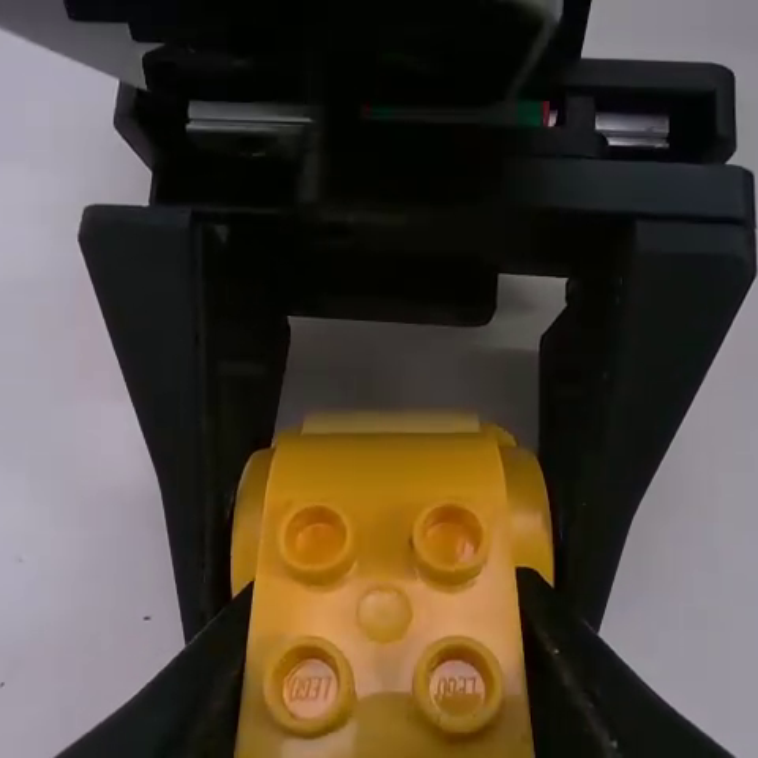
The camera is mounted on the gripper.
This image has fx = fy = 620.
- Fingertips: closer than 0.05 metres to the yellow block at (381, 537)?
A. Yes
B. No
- A
